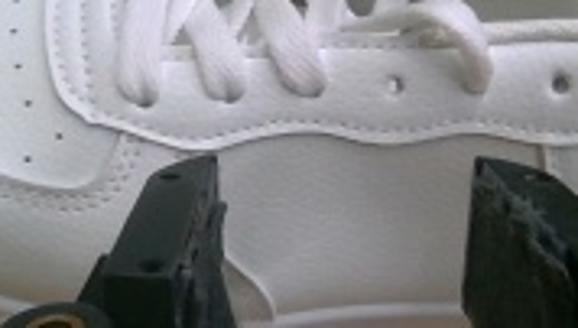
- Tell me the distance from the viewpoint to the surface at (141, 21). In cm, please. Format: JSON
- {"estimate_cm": 14.1}
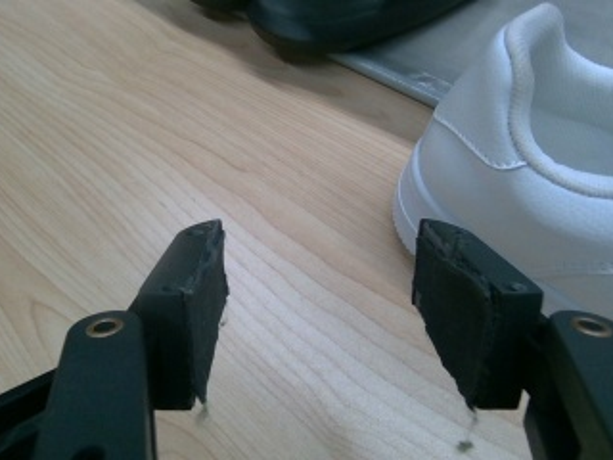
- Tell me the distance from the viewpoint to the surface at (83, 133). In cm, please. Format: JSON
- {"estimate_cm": 26.2}
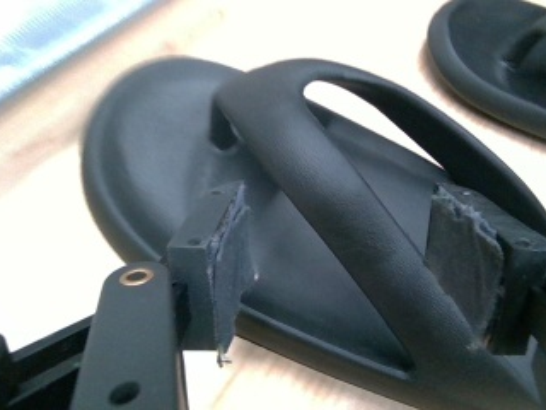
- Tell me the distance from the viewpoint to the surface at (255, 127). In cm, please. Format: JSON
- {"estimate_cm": 13.1}
